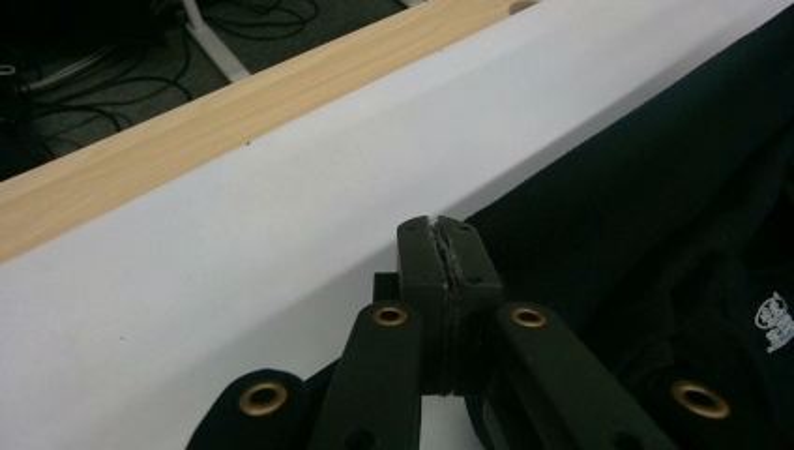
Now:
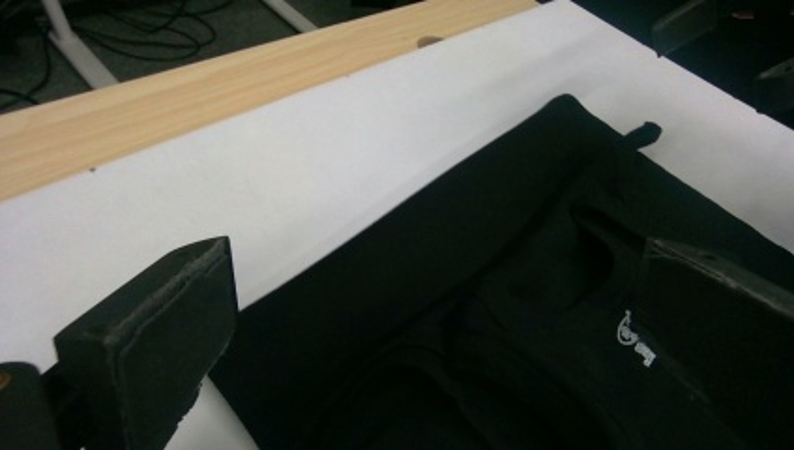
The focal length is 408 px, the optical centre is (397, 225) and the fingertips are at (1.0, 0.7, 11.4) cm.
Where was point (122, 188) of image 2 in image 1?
[270, 157]
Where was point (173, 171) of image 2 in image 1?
[306, 143]
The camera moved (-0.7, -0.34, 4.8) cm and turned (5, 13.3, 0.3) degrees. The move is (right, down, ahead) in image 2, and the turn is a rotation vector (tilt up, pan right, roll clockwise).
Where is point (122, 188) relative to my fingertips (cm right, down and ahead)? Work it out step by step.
In image 1: (270, 157)
Lens distortion: small, but the shift is too small to rely on once the turn is undone
Depth ≈ 23.7 cm
Right of the camera = (x - centre x) * depth / focal length = (122 - 397) * 23.7 / 408 = -16.0 cm
Down from the camera = (y - centre y) * depth / focal length = (188 - 225) * 23.7 / 408 = -2.1 cm
Offset = (right, down, depth) - fingertips = (-16.0, -2.1, 23.7) - (1.0, 0.7, 11.4) = (-17.0, -2.8, 12.3) cm
Would closing now pinch that exact spot? no
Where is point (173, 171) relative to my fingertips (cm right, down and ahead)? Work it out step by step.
In image 1: (306, 143)
Lens distortion: small, but the shift is too small to rely on once the turn is undone
Depth ≈ 25.1 cm
Right of the camera = (x - centre x) * depth / focal length = (173 - 397) * 25.1 / 408 = -13.8 cm
Down from the camera = (y - centre y) * depth / focal length = (171 - 225) * 25.1 / 408 = -3.3 cm
Offset = (right, down, depth) - fingertips = (-13.8, -3.3, 25.1) - (1.0, 0.7, 11.4) = (-14.8, -4.0, 13.7) cm
Would closing now pinch that exact spot? no
